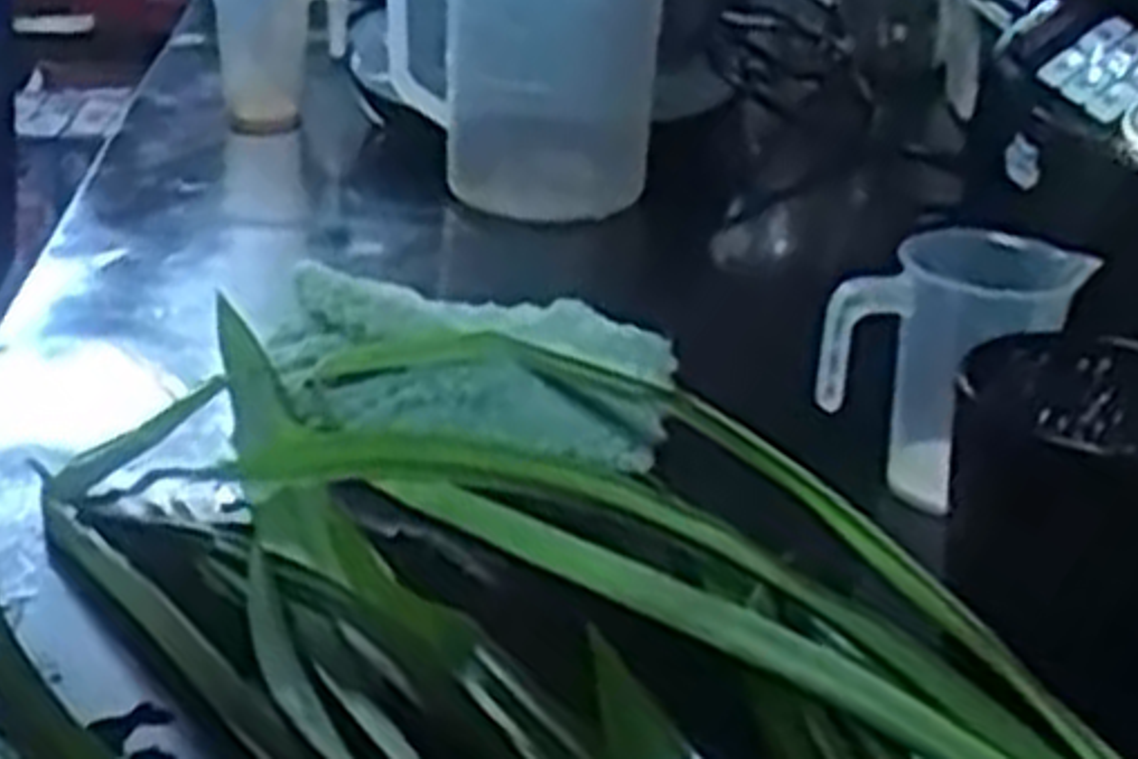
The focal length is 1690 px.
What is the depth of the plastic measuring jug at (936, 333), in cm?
55.4
